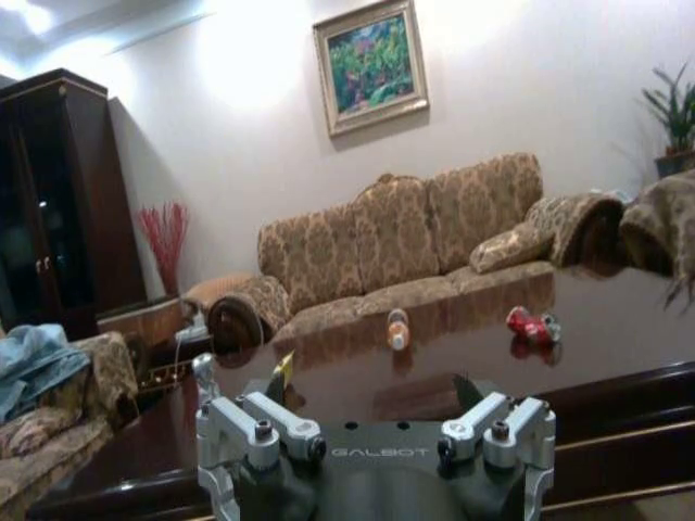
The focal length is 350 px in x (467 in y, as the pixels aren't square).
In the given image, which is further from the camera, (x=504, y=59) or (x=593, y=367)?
(x=504, y=59)

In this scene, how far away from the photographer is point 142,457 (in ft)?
2.769

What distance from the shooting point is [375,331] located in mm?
1291

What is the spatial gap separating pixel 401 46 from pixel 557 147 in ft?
4.314

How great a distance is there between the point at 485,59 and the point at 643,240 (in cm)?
153.6

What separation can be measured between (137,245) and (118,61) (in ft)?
3.873

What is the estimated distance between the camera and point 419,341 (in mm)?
1087

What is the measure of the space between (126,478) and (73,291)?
2.569 m

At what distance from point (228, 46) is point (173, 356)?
189.2 centimetres

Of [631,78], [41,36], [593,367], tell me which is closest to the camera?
[593,367]

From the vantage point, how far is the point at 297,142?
2.866 m

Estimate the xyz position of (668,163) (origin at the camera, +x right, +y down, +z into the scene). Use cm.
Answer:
(213.3, -52.4, 234.9)

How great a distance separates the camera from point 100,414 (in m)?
1.483

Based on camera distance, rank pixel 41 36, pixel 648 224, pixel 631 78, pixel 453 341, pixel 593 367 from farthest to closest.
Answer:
pixel 41 36, pixel 631 78, pixel 648 224, pixel 453 341, pixel 593 367

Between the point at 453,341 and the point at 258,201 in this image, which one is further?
the point at 258,201

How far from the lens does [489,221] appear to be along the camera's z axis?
2.380 metres

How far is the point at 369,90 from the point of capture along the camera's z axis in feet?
9.087

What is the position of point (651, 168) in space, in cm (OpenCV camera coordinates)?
(222.3, -54.7, 258.7)

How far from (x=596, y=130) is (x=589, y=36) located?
51.4cm

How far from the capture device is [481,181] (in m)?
2.419

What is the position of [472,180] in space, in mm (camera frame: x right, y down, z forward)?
(846, -449, 2432)

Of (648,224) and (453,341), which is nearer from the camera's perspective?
(453,341)

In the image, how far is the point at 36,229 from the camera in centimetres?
271.0
